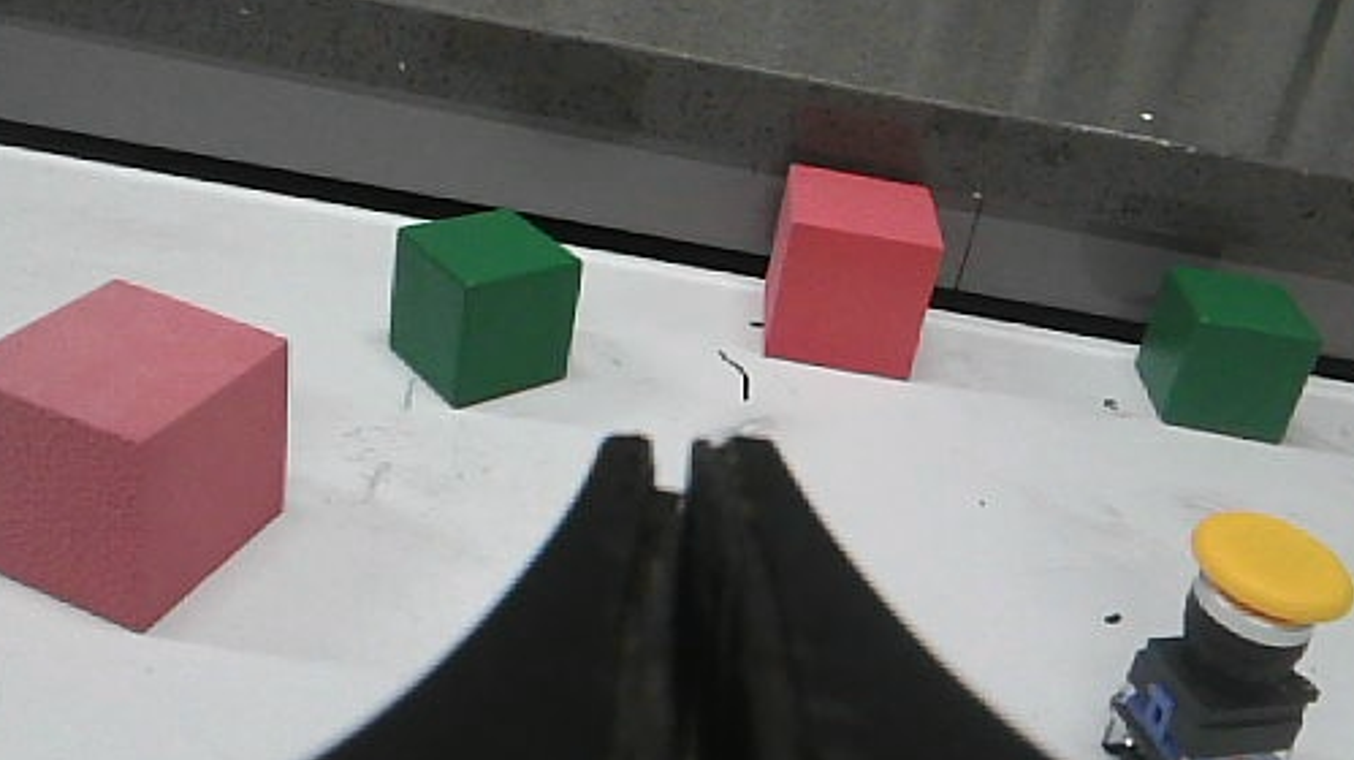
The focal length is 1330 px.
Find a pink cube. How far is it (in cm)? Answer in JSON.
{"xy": [118, 427], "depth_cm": 32.5}
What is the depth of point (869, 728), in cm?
7.3
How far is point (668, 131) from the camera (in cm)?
56.8
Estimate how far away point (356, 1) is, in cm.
55.1
